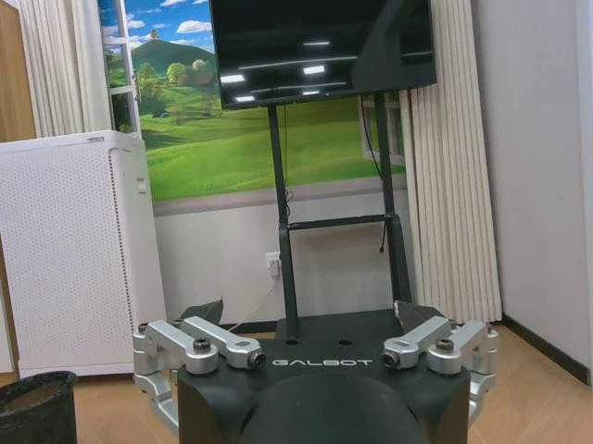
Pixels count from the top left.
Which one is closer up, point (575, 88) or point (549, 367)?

Point (575, 88)

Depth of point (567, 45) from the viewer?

113 cm

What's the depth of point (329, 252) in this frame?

192 cm

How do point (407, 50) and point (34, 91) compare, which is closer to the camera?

Point (407, 50)

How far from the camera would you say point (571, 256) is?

122 cm

